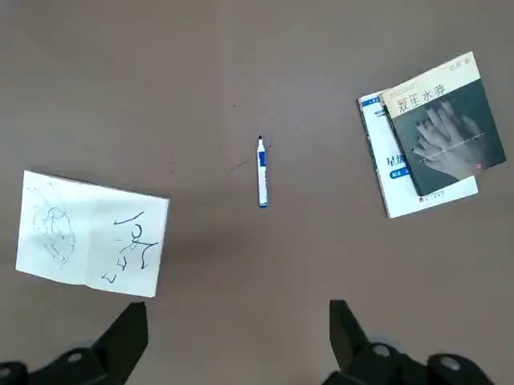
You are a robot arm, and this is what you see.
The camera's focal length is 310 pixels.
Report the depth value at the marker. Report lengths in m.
0.594 meters
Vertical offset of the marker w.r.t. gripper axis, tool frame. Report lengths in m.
0.044 meters up
